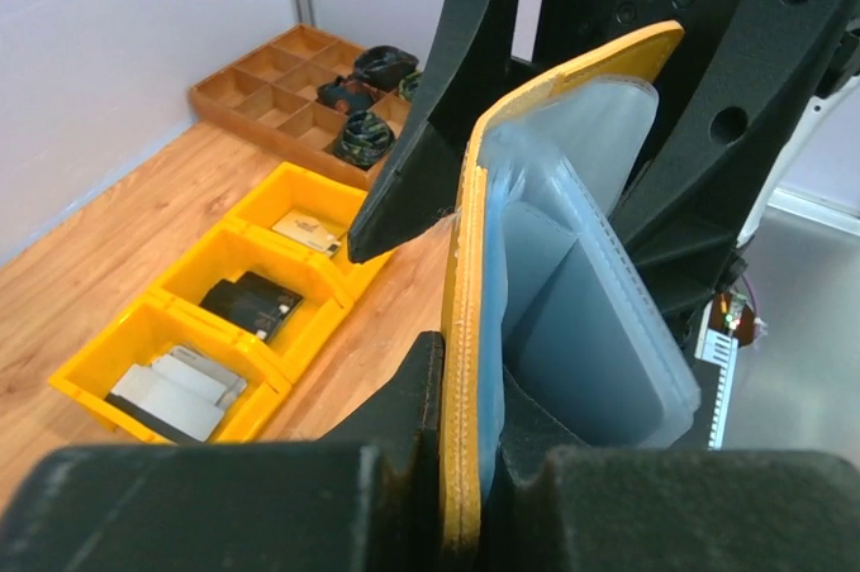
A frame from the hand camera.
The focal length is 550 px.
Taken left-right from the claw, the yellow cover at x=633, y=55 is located 4.1 centimetres right.
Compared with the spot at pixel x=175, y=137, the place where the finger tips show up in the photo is lower.
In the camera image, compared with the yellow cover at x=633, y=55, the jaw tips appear lower.
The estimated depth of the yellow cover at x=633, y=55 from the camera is 13.4 centimetres.
